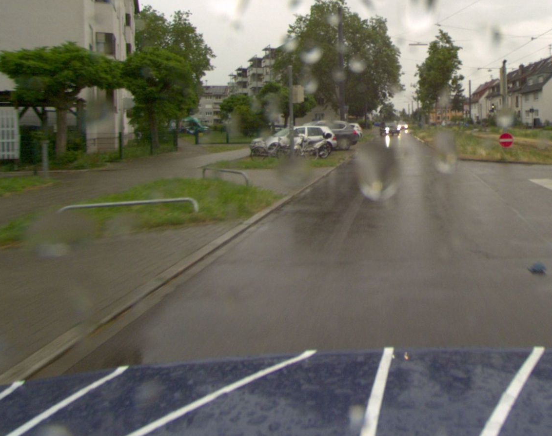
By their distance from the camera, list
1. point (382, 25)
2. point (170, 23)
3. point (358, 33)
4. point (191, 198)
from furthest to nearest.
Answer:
point (170, 23)
point (382, 25)
point (358, 33)
point (191, 198)

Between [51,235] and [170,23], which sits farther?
[170,23]

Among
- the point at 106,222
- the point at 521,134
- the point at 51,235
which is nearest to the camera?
the point at 51,235

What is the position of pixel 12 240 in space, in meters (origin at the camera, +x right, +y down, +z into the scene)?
(-3.30, 0.19, 7.15)

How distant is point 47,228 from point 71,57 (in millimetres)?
9602

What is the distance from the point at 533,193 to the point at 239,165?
34.9 ft

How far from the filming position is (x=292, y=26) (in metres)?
61.0

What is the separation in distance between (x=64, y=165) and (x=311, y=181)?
28.8 feet

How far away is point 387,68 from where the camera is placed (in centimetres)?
5780

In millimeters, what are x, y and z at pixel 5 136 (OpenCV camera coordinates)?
(-8276, -2812, 16646)

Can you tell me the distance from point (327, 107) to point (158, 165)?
2124 inches

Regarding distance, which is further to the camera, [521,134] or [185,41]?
[185,41]

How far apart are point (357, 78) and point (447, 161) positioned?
168ft

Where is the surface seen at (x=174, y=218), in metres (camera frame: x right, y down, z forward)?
(-1.54, -0.05, 8.19)

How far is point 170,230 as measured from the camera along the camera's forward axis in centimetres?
748

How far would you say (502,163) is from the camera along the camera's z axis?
13859 mm

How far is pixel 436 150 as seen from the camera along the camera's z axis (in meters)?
21.3

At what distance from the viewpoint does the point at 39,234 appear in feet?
24.8

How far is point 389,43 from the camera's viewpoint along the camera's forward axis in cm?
6046

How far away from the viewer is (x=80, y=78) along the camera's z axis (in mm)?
15531

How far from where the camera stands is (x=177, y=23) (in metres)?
71.8

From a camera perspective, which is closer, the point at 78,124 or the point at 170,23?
the point at 78,124

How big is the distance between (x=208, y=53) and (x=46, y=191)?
2741 inches
